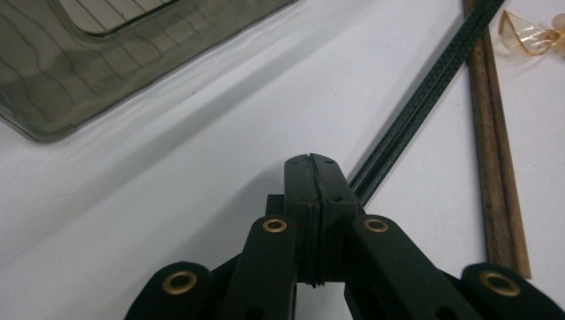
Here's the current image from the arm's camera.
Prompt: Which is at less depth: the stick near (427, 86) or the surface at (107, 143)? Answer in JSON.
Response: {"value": "surface at (107, 143)"}

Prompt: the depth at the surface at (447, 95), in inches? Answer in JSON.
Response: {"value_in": 5.7}

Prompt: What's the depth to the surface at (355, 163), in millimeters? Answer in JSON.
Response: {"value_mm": 123}

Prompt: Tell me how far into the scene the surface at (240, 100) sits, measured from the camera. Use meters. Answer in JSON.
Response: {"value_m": 0.130}

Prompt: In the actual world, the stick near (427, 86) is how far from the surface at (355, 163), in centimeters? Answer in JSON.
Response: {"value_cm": 5.9}

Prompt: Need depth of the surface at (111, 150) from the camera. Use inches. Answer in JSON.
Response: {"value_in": 4.5}

